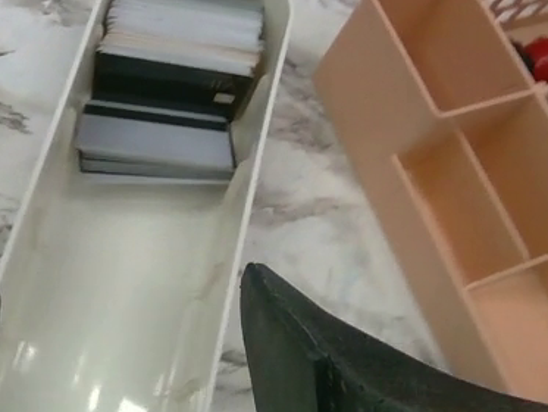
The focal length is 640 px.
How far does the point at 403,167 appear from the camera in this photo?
39.3cm

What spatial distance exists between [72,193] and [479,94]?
0.240m

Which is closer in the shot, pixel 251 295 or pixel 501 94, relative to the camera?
pixel 251 295

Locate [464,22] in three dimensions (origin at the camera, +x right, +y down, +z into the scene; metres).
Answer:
(0.106, -0.105, 0.391)

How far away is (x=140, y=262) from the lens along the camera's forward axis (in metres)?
0.353

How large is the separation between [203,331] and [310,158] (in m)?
0.138

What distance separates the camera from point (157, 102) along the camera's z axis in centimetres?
36.2

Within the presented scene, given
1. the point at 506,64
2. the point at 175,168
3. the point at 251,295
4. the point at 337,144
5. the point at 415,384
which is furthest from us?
the point at 337,144

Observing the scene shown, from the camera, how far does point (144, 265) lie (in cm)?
35.3

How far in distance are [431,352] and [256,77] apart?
18.6 centimetres

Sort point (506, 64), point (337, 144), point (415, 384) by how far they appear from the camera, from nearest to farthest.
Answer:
point (415, 384) < point (506, 64) < point (337, 144)

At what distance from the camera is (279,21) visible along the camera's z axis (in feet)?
1.175

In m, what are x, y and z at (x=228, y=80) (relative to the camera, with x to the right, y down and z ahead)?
(-0.026, -0.070, 0.356)

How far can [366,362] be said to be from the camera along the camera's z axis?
0.091 m

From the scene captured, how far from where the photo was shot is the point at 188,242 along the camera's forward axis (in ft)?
1.202

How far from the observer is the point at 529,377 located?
0.374 metres

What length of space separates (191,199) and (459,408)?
0.314 meters

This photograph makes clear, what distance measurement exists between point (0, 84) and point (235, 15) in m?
0.147

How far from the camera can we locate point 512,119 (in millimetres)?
375

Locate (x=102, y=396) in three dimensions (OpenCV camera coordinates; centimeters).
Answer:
(-8.9, 9.9, 32.0)

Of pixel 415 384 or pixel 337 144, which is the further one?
pixel 337 144

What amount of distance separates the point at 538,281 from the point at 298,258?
0.131 meters

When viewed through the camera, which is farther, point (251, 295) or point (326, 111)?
point (326, 111)
